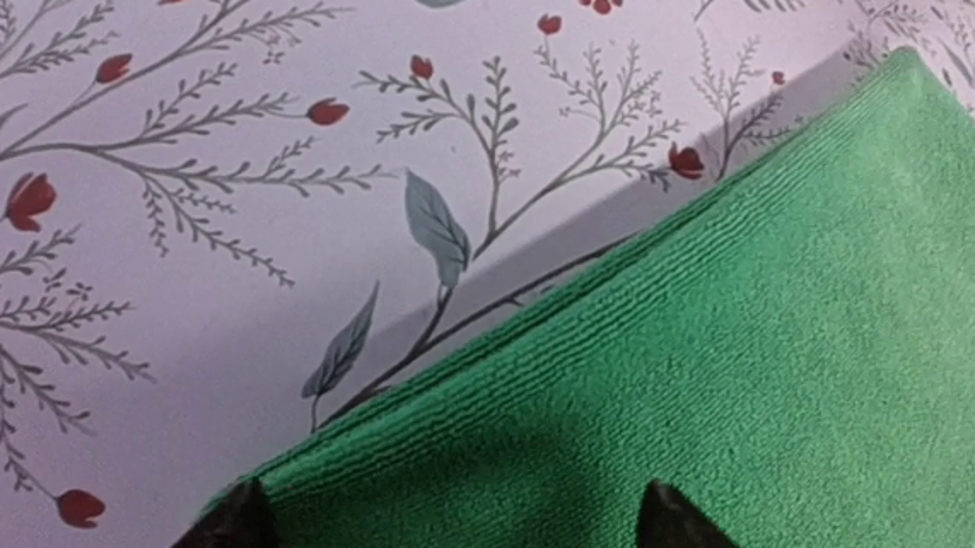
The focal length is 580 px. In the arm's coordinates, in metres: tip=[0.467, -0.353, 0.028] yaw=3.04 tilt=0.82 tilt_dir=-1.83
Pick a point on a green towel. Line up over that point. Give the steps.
Green towel: pixel (788, 350)
Spot straight below the gripper: (449, 511)
Offset right in the image ≈ 0.082 m
Offset up in the image ≈ 0.031 m
Image right, in the arm's axes = (cos(yaw), sin(yaw)) = (cos(3.04), sin(3.04)) = (-0.995, 0.101)
Image up, in the arm's axes = (-sin(yaw), cos(yaw)) = (-0.101, -0.995)
Move = offset right · image right + offset up · image up = 0.082 · (-0.995, 0.101) + 0.031 · (-0.101, -0.995) = (-0.085, -0.023) m
Target = tip + move = (0.467, -0.353) + (-0.085, -0.023) = (0.382, -0.376) m
Length of the move = √((-0.085)² + (-0.023)²) = 0.088 m
Lined up before the move (within 0.02 m)? 0.088 ≥ 0.02, so no
